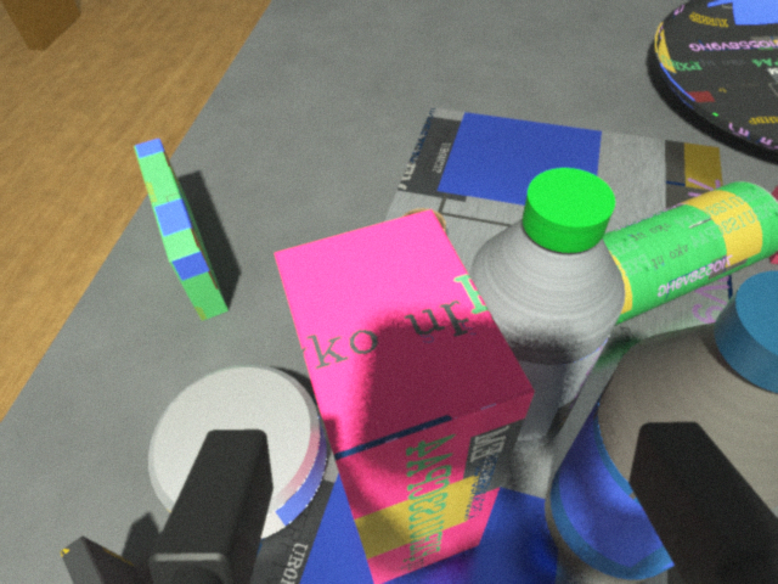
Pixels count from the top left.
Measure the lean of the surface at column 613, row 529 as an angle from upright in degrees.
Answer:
~0 degrees
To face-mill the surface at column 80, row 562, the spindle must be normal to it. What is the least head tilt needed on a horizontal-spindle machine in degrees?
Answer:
~90 degrees
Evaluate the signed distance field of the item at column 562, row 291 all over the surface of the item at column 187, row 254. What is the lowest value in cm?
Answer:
~16 centimetres
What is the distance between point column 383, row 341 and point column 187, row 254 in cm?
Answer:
~20 centimetres
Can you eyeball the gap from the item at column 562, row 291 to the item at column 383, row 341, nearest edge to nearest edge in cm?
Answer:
~2 centimetres
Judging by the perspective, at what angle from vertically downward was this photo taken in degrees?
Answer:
~37 degrees
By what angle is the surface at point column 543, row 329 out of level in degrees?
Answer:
~58 degrees
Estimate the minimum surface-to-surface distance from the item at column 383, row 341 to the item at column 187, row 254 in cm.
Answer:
~12 centimetres
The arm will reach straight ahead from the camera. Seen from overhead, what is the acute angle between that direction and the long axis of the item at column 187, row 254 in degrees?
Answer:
~23 degrees
